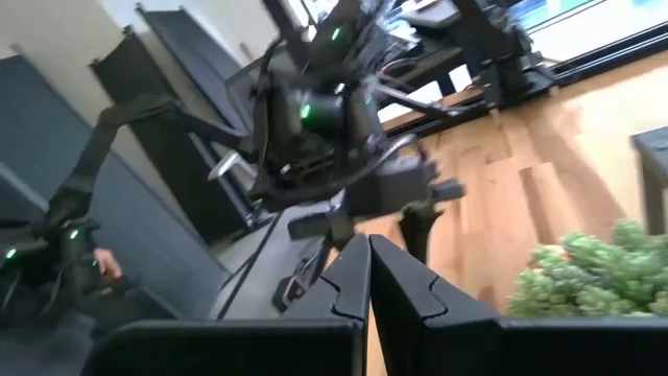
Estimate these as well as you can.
- what depth is point (480, 15) at
Measure in mm. Leave out the unit.
= 562
- Compute the norm of the vector from point (404, 287) to point (480, 15). Measure in mm. Leave out the unit.
= 623
- I want to know how far point (370, 62) is from point (617, 61). Measure in mm. Leave out the unit.
= 533
